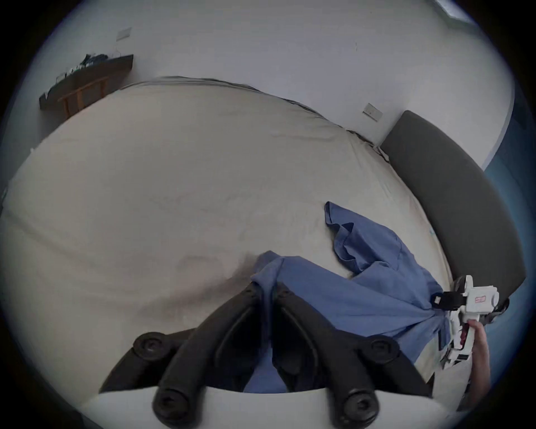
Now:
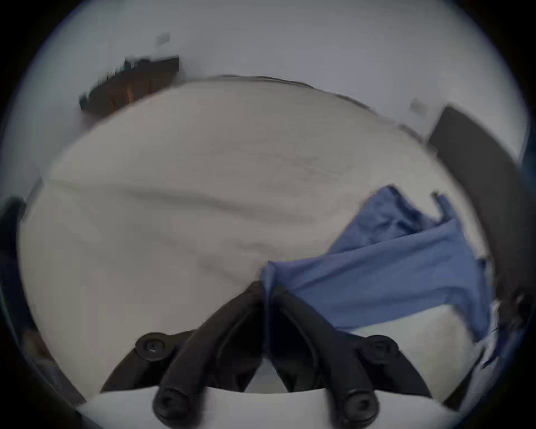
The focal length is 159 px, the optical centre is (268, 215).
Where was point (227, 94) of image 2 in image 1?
[152, 106]
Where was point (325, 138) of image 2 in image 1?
[214, 160]
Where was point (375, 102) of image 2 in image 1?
[324, 105]
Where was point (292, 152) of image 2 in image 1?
[159, 188]
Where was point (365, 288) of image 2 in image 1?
hidden
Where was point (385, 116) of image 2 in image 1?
[334, 120]
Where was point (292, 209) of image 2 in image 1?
[131, 259]
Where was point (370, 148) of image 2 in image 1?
[275, 164]
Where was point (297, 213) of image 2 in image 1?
[134, 264]
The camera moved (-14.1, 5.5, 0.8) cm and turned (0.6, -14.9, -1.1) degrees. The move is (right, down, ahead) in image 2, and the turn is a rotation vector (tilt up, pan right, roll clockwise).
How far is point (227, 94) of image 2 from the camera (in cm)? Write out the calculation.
Same point in image 1: (152, 106)
Lens distortion: too large to triangulate
Depth by eye ≈ 46.1 cm
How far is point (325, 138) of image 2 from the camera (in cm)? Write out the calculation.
Same point in image 1: (214, 160)
Lens distortion: too large to triangulate
Depth by eye ≈ 28.5 cm
